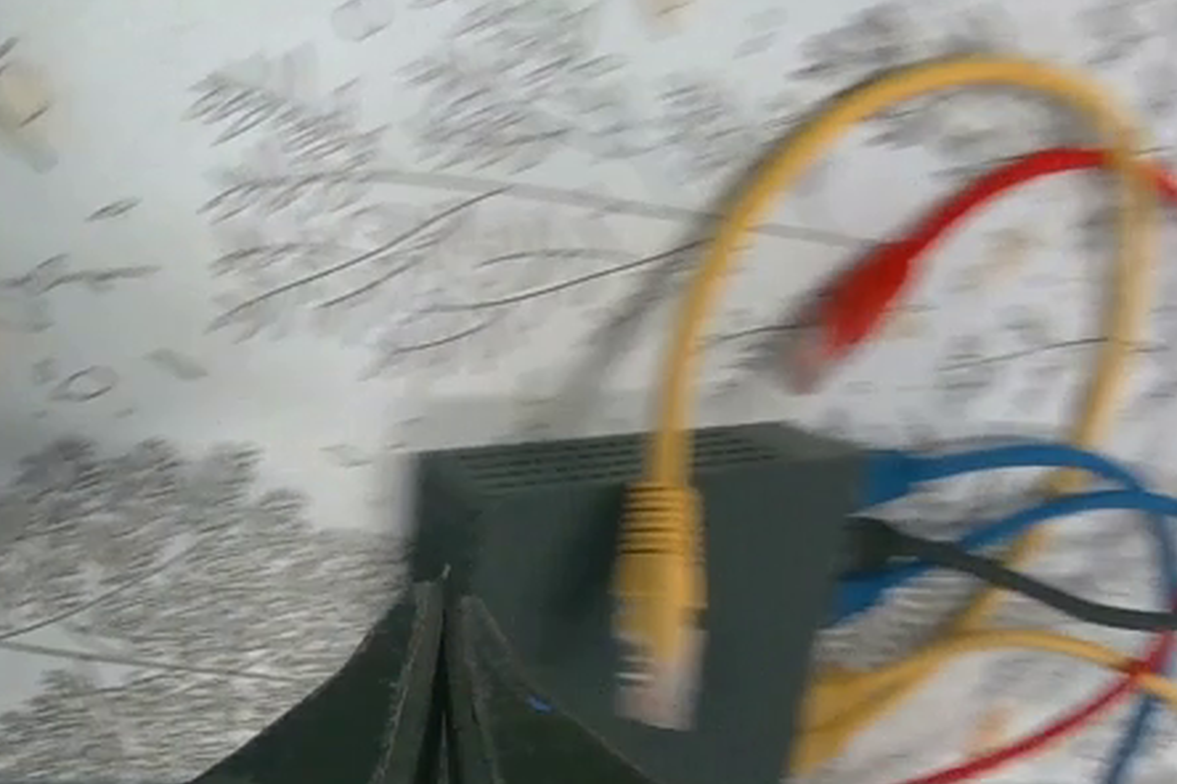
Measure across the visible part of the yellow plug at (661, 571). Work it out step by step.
Real span: about 4.3 cm
Edges: (661, 486), (661, 727)
Apparent span = 727 - 486 = 241 px
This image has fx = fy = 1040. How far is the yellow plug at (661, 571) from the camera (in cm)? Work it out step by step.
Distance = focal length * real span / apparent span = 1040 * 4.3 / 241 = 18.6 cm
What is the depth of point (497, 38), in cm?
17.8
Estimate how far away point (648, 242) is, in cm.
20.9
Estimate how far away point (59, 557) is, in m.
0.17
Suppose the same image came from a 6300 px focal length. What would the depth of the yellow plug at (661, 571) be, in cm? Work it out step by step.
Distance = focal length * real span / apparent span = 6300 * 4.3 / 241 = 112.4 cm
